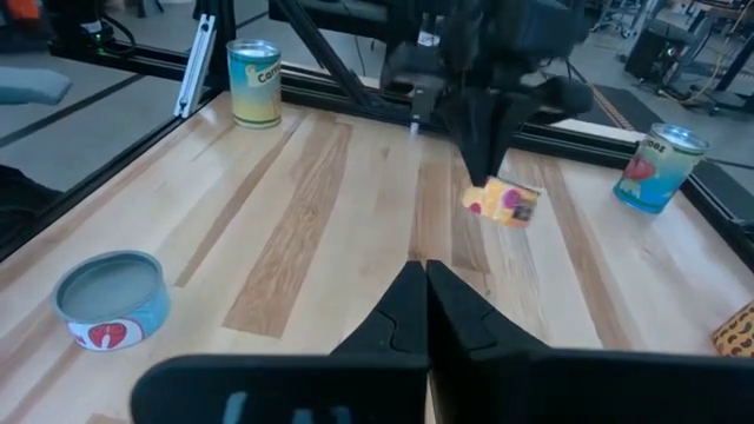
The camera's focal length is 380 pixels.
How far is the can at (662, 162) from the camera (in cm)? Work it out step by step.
True size: about 11.2 cm
Edges: (634, 205), (685, 129)
Size in the image = sqrt((685 - 634)^2 + (205 - 129)^2) = 92 px
Depth = focal length * true size / size in the image = 380 * 11.2 / 92 = 46.3 cm
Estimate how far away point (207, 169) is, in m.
0.443
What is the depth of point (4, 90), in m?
0.662
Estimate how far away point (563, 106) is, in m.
0.339
